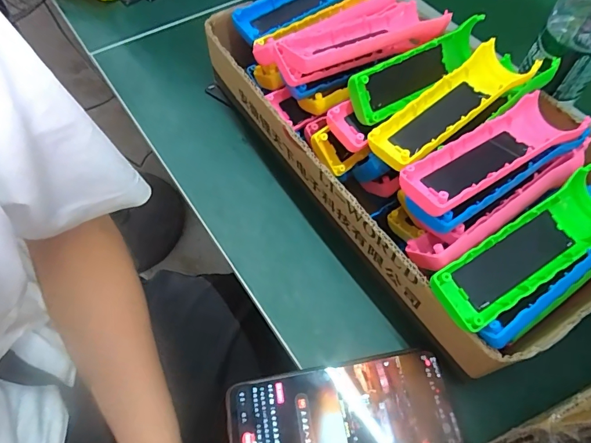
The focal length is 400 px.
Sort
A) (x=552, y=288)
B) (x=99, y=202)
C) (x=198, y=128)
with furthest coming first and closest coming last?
1. (x=198, y=128)
2. (x=99, y=202)
3. (x=552, y=288)

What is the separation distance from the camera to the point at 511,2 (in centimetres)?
86.3

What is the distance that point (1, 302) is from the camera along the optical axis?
0.937 feet

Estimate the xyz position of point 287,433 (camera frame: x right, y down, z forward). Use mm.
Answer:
(-5, 150, 285)

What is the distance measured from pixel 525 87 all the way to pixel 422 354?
0.760 feet

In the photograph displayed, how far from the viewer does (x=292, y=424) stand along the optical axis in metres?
0.288

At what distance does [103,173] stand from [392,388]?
0.277 meters

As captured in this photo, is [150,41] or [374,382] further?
[150,41]

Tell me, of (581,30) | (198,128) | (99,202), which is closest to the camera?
(99,202)

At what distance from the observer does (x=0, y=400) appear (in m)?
0.303

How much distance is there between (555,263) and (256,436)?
237mm

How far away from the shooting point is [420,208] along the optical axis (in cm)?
27.1

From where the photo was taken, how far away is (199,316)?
0.422 m

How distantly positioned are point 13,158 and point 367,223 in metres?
0.232

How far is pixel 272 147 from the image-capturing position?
0.414 metres

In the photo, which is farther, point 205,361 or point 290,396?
point 205,361

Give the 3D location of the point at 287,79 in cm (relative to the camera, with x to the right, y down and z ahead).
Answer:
(-0.6, -12.4, 34.8)

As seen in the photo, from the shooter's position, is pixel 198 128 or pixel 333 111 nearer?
pixel 333 111

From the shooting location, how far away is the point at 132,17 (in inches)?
22.14

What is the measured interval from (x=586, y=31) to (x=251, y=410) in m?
0.451

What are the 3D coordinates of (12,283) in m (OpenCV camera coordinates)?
(-0.195, 0.043, 0.287)

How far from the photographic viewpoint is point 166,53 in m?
0.531

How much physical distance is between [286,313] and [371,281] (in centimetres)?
8.1
